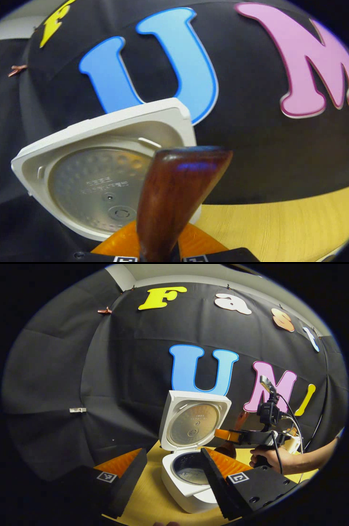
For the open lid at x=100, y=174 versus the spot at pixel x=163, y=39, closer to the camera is the open lid at x=100, y=174.
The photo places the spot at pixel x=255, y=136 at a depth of 11.0 in.
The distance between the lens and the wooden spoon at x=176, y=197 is 2.2 in.
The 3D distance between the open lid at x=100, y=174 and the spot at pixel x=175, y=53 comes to 10.2 in.
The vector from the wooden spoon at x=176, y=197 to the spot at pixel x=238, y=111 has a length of 10.0 in.
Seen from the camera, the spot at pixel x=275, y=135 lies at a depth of 10.3 in.
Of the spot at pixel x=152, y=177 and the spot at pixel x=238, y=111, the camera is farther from the spot at pixel x=238, y=111.
